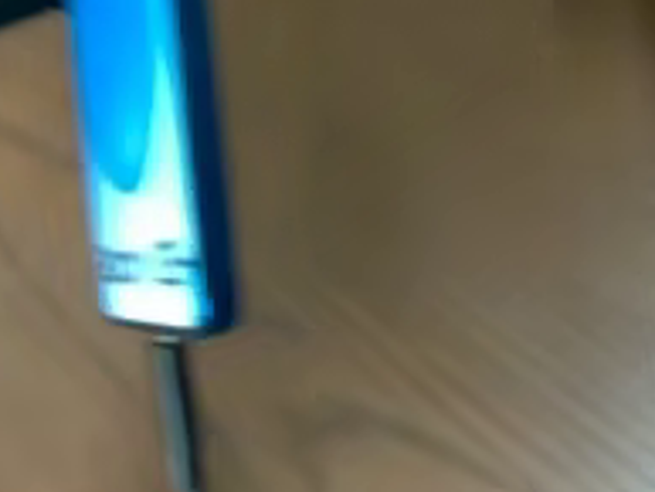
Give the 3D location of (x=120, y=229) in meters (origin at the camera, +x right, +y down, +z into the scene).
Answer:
(-0.037, -0.003, 0.214)

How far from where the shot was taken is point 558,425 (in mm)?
326

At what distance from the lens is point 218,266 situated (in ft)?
0.668

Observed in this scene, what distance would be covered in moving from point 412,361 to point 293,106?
0.102 meters

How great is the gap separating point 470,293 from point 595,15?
0.315ft

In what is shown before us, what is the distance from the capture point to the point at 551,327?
32.6 cm

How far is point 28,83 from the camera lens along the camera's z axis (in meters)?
0.525

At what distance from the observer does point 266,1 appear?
40.9cm

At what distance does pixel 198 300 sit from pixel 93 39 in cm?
5.2

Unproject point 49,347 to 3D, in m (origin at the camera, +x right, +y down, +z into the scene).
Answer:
(-0.121, 0.045, 0.524)

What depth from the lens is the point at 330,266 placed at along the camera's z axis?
15.46 inches

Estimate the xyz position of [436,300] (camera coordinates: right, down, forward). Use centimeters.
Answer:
(3.6, 1.8, 35.9)

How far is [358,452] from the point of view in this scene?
0.388m

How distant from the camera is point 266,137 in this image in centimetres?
41.3

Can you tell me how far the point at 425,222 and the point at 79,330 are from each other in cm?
20.5

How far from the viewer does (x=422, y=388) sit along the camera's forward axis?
0.366 meters

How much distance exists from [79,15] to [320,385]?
0.704 feet
